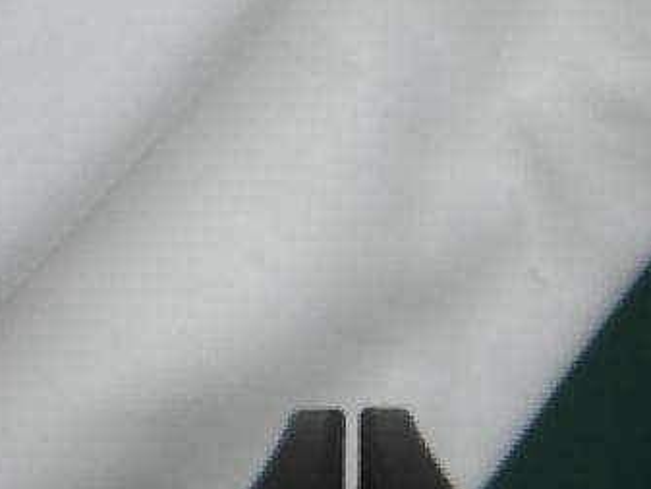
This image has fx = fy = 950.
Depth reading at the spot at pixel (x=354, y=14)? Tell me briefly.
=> Close to 20.9 centimetres.
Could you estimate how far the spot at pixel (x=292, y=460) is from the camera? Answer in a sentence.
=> The spot at pixel (x=292, y=460) sits about 10.0 centimetres away.
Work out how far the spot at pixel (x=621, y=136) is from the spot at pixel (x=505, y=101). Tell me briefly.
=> Estimated: 3.1 centimetres.
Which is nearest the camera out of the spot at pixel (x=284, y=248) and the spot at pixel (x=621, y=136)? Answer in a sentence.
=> The spot at pixel (x=284, y=248) is nearer.
